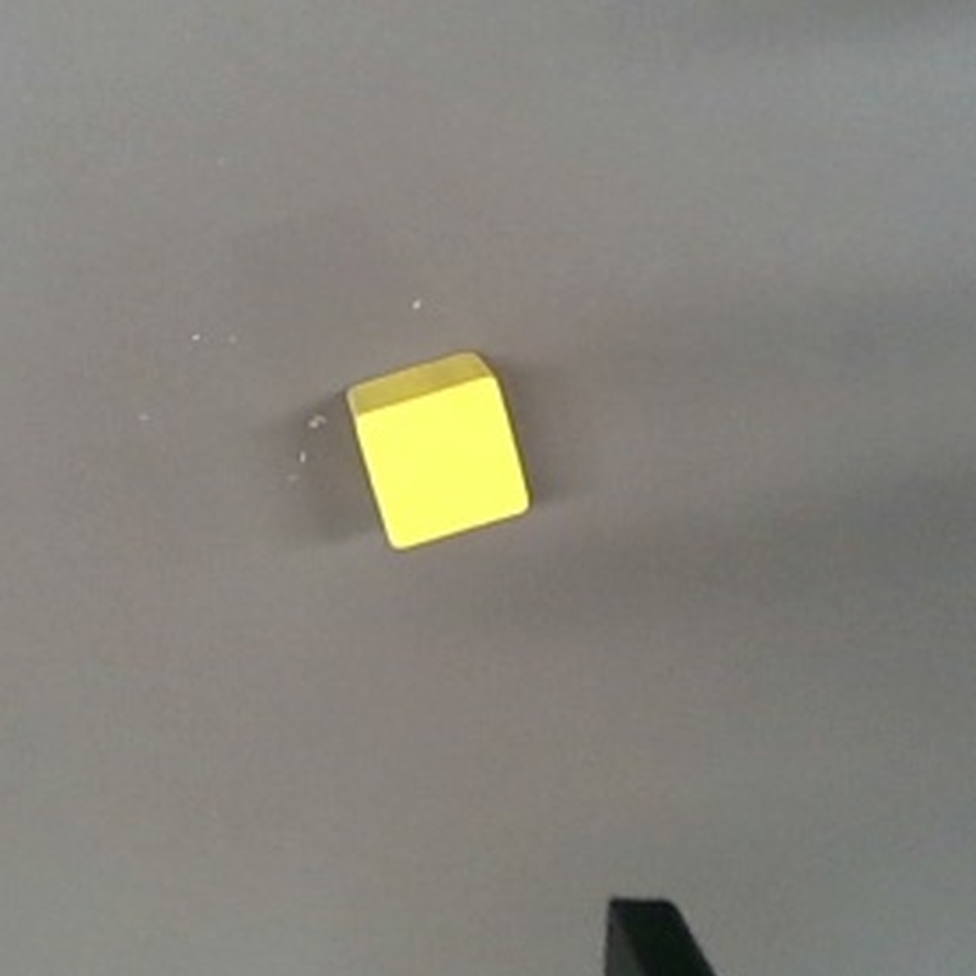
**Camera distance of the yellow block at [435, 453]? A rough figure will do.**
45cm.

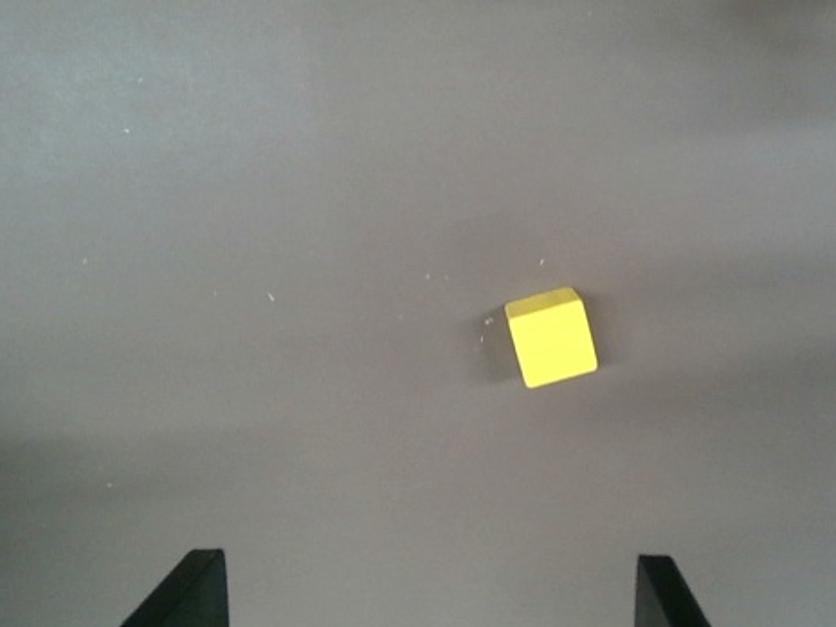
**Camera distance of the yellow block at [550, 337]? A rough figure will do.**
45cm.

